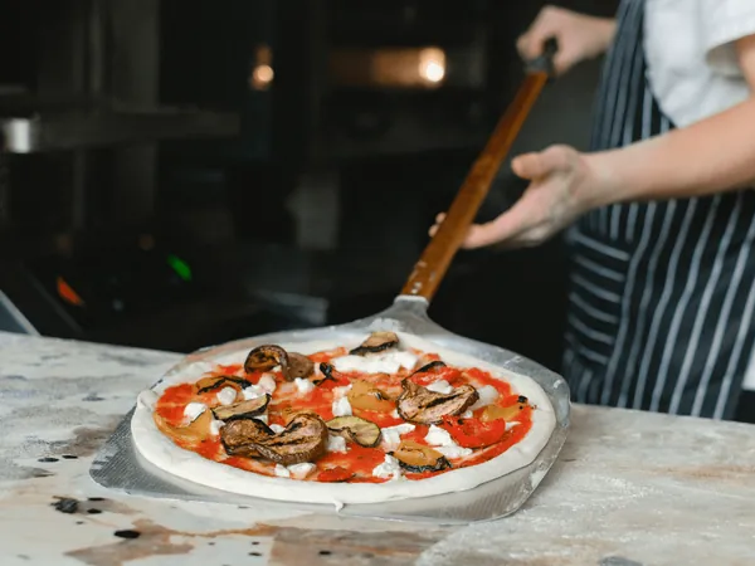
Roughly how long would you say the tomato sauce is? In the real world, the longest dimension of the tomato sauce is about 0.28 metres.
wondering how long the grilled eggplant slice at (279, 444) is The object referred to as the grilled eggplant slice at (279, 444) is roughly 0.08 metres long.
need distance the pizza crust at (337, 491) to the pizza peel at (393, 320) Going straight from the pizza crust at (337, 491) to the pizza peel at (393, 320) covers 0.33 metres.
